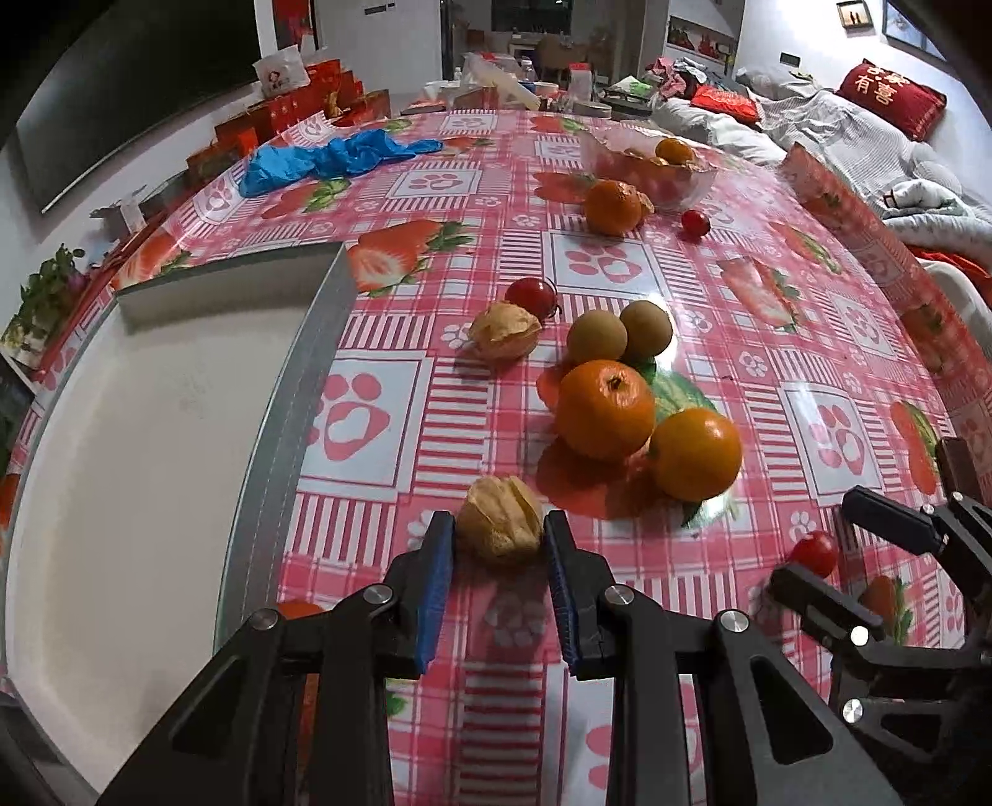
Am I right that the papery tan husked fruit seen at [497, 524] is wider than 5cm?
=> no
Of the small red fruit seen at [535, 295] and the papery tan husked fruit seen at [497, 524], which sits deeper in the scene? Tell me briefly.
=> The small red fruit, I'd say.
